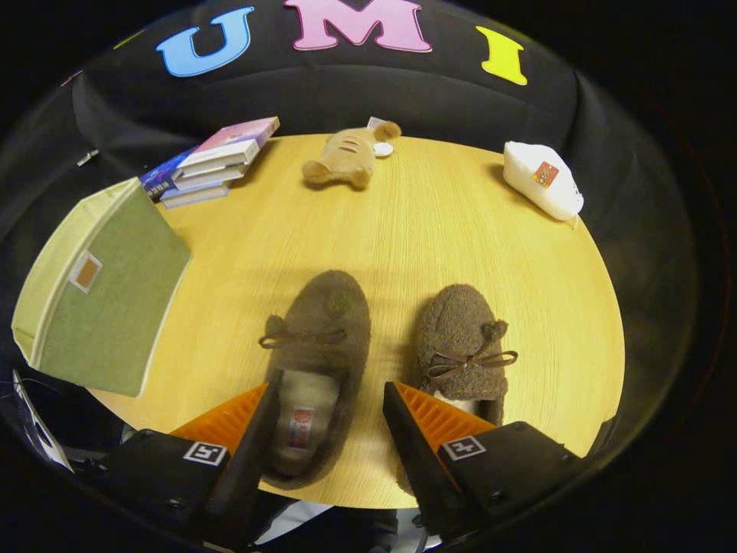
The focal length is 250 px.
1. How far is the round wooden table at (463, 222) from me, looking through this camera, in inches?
14.3 in or so.
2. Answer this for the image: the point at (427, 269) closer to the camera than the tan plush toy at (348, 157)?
yes
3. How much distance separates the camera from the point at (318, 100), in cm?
About 53.1 cm.
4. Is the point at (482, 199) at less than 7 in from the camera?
no
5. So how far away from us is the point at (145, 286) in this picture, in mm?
Its depth is about 233 mm.
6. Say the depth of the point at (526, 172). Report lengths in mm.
Its depth is about 356 mm.
